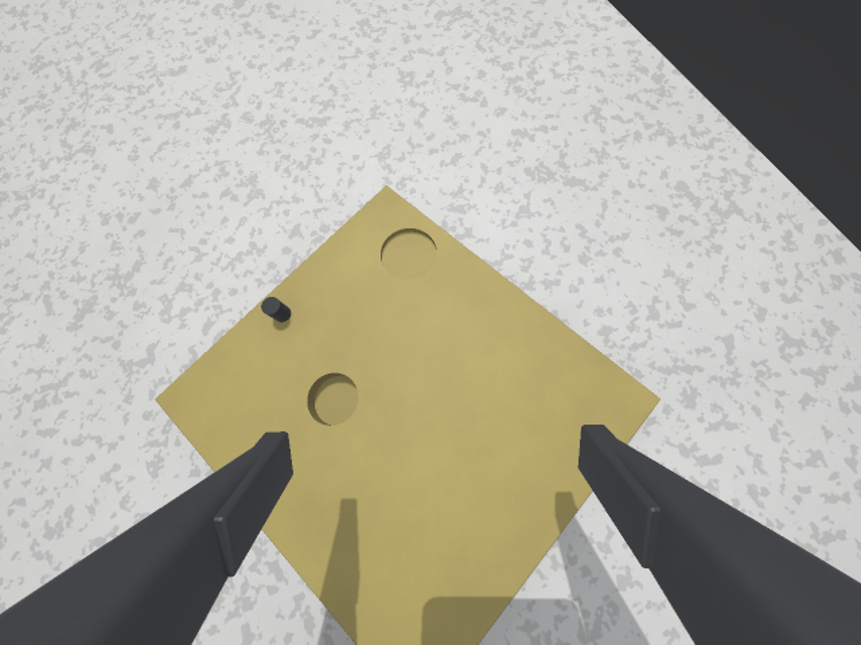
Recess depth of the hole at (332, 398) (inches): 0.4
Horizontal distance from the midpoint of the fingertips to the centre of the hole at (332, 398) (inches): 2.3
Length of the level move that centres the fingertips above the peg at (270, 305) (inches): 4.4
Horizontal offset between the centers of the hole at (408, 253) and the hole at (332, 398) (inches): 3.6
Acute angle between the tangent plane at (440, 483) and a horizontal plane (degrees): 0
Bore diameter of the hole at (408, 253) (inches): 1.3
